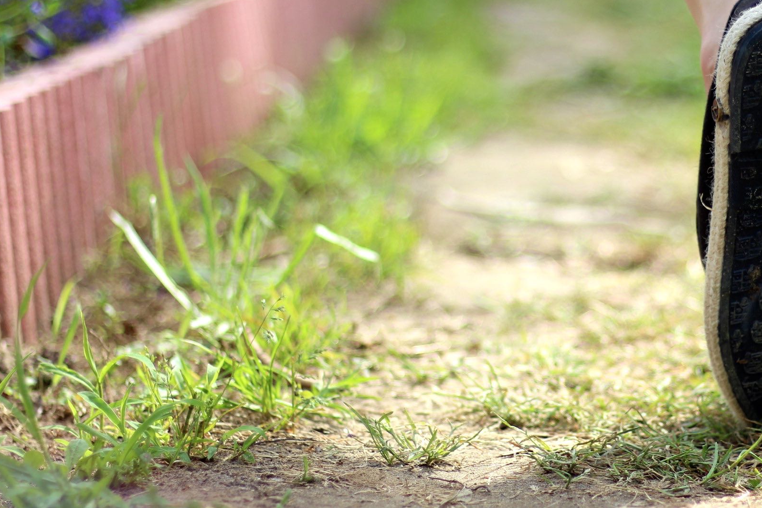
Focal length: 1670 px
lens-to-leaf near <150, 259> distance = 99 centimetres
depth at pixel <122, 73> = 121 centimetres
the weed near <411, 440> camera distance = 91 centimetres
